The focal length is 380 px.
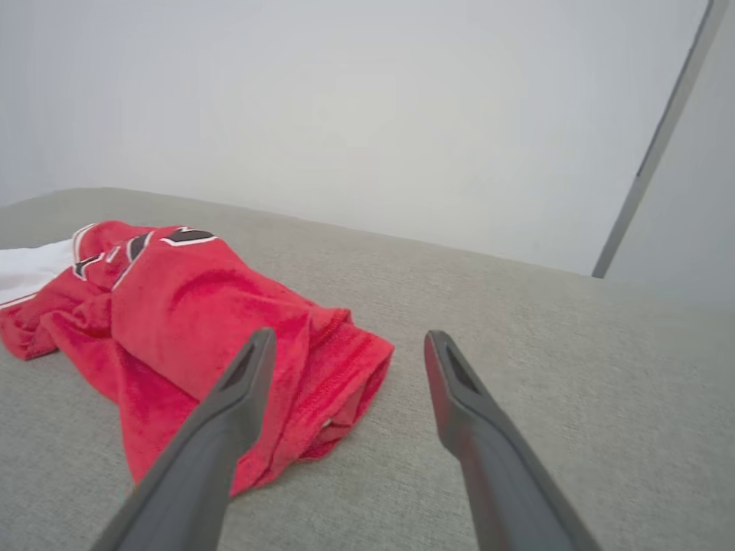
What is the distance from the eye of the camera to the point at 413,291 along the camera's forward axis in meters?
0.356

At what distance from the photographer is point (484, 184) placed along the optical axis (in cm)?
62.7

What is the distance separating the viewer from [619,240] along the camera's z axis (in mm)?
620

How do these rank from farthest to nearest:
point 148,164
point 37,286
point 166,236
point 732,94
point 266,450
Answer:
point 148,164 > point 732,94 > point 37,286 > point 166,236 > point 266,450

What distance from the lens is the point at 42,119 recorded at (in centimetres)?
72.0

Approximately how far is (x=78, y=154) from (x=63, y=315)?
0.683 metres

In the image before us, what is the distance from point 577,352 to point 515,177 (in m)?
0.378

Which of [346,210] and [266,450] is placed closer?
[266,450]

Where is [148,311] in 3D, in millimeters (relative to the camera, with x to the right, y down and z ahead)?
(-123, 21, 203)

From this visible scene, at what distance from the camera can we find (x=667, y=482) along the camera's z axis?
0.218m

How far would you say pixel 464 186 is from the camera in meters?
0.637

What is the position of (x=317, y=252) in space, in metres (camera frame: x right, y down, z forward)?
(-0.056, -0.026, 0.411)

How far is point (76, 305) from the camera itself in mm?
257

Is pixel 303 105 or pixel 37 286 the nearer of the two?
pixel 37 286

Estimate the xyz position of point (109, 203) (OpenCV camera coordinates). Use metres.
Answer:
(-0.369, -0.103, 0.508)

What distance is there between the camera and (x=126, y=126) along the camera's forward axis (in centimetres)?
72.5

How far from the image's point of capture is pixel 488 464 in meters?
0.067

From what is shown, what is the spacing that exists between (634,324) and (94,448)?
0.434m

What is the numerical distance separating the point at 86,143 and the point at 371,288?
2.479 feet

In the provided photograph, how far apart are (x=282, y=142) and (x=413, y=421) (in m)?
0.579

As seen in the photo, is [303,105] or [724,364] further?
[303,105]

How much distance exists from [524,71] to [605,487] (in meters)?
0.524

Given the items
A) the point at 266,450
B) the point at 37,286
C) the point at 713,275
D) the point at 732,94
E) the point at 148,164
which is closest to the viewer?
the point at 266,450
